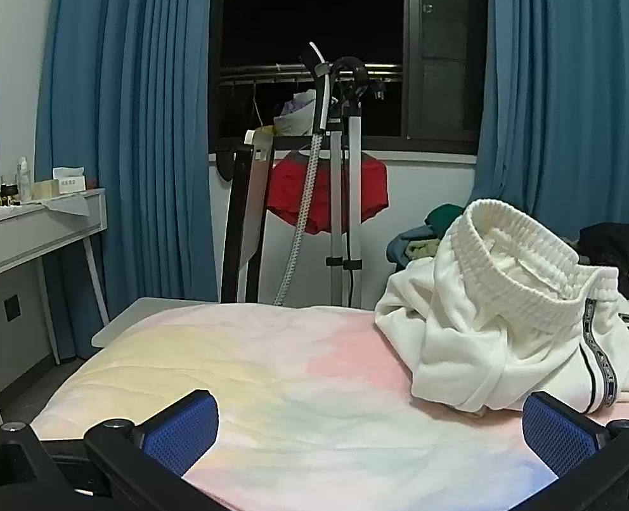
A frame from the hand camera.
**Question:** Estimate how far from the lens point (377, 389) is. Report lengths in m. Just the number.
**Answer:** 0.6

**Question:** Estimate how far from the lens point (395, 56) is. Report lengths in m. Just the number.
**Answer:** 2.0

**Question:** Estimate how far from the lens point (55, 323) is. Report lengths in m. Just the number.
**Answer:** 2.1

**Question:** Estimate how far from the lens point (588, 180) is. Report lengths in m. Just the number.
**Answer:** 1.8

**Question:** Estimate how far from the lens point (603, 74) is. Report lengths in m. Just the number.
**Answer:** 1.7

**Question:** Estimate how far from the lens point (26, 403) is. Report lengths in m. Just the number.
**Answer:** 1.7

**Question:** Say how far point (334, 118) is from point (588, 180). Report lengths in m. Just the number.
**Answer:** 1.2

**Question:** the depth at point (334, 118) in m? Just the number.
**Answer:** 1.4

